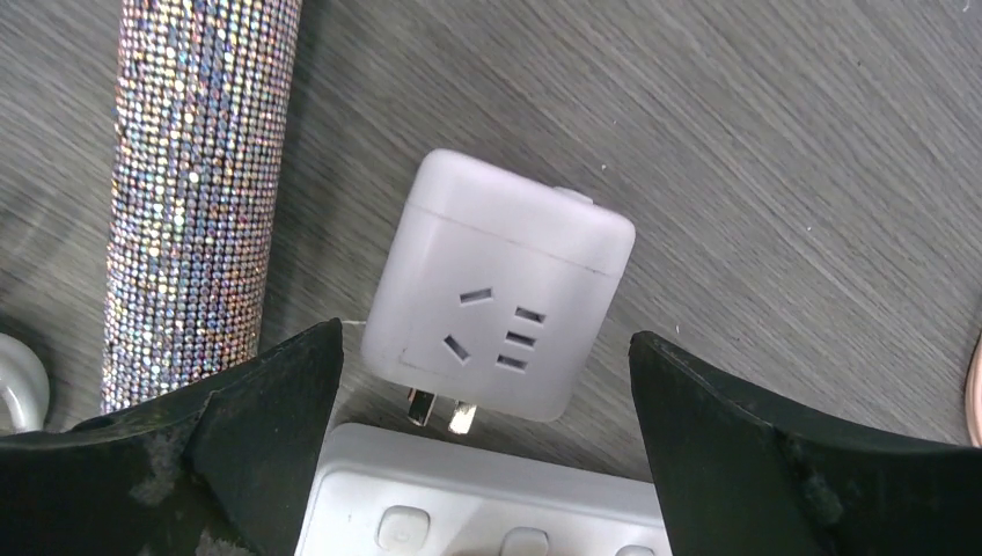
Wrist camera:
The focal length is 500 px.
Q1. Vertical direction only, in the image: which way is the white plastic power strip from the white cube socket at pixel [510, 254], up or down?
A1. Down.

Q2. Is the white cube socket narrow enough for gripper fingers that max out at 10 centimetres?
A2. Yep.

